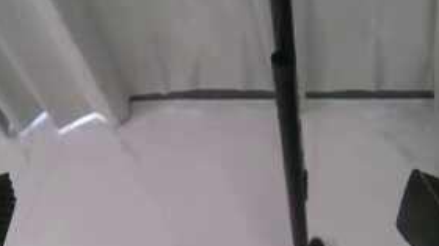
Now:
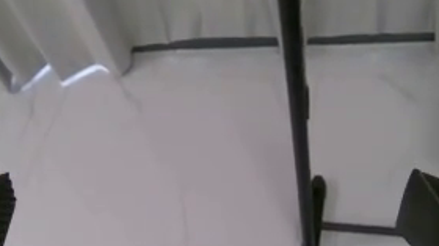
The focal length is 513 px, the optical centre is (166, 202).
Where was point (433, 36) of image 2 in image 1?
[432, 94]
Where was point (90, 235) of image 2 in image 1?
out of view
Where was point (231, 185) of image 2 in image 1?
[228, 244]
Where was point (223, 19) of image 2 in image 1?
[221, 71]
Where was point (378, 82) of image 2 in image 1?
[377, 139]
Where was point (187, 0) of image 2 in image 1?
[185, 53]
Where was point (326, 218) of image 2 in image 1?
out of view
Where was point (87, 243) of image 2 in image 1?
out of view
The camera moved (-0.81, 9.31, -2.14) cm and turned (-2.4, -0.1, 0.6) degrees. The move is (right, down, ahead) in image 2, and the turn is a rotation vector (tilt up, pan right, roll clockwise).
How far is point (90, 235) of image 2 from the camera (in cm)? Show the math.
Match in image 1: out of view, so can't triangulate
Estimated depth ≈ 133.6 cm
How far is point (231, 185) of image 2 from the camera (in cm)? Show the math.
Match in image 1: (228, 244)
Lens distortion: small
With the camera's turn undone = (228, 244) rotated by (2.4, 0.1, -0.6) degrees = (229, 222)
Parallax in y = 222 - 185 = 37 px
Pixels from centre = 222 - 202 = 20 px
Depth = (focal length × move down - pixels from centre × move ahead) / parallax = (513 × 9.31 - 20 × (-2.14)) / 37 = (4776.03 - (-42.8)) / 37 = 4818.83 / 37 = 130.2 cm
